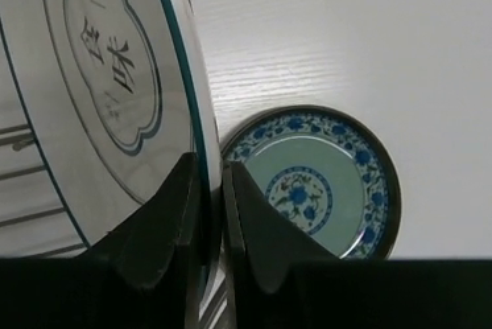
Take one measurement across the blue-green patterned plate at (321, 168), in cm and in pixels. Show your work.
Actual span ≈ 13.9 cm
Opposite edges: (257, 118), (398, 229)
Span in pixels = √((398 - 257)² + (229 - 118)²) = 179 px
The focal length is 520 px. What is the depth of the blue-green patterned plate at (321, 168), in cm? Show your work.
Distance from the camera = focal length × actual span / span in pixels = 520 × 13.9 / 179 = 40.4 cm
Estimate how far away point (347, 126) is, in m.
0.393
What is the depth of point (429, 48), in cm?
42.2
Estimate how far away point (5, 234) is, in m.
0.358
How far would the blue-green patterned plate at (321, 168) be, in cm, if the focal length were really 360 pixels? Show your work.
Distance from the camera = focal length × actual span / span in pixels = 360 × 13.9 / 179 = 28.0 cm
